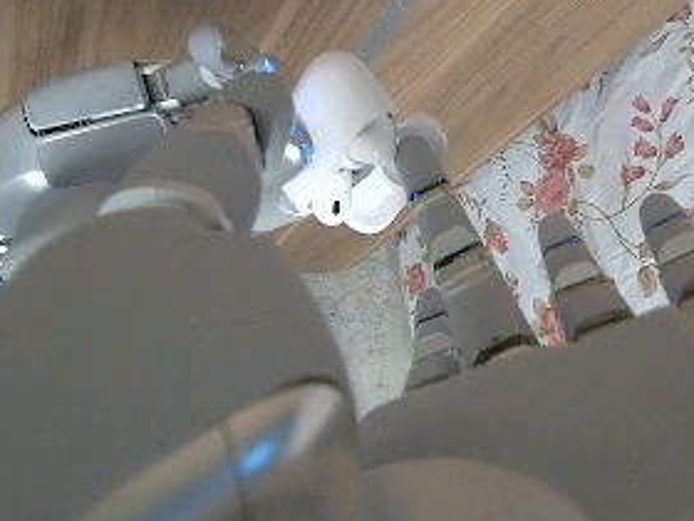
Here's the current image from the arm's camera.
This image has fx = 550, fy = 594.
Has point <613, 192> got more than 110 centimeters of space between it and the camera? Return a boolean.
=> False
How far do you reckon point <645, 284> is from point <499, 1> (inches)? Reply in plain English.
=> Going straight from point <645, 284> to point <499, 1> covers 12.3 inches.
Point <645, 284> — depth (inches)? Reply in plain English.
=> Point <645, 284> has a depth from the camera of 21.4 inches.
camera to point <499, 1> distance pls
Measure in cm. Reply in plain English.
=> Point <499, 1> lies at roughly 44.8 centimeters from the camera.
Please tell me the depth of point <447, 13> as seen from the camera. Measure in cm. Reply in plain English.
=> In this image, the depth of point <447, 13> is roughly 45.6 centimeters.
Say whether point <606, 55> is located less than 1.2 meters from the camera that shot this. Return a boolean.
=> True
